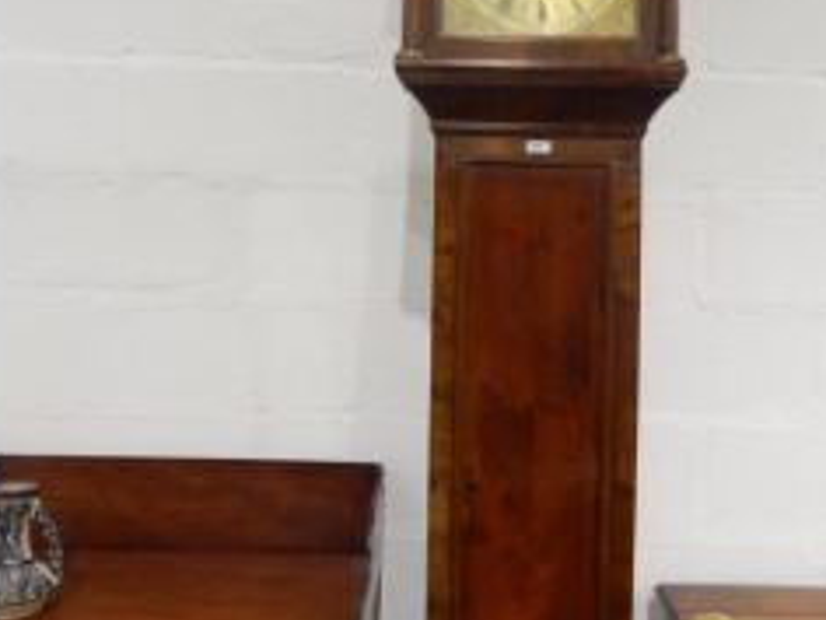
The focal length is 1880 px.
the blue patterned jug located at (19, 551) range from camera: 2.80 metres.
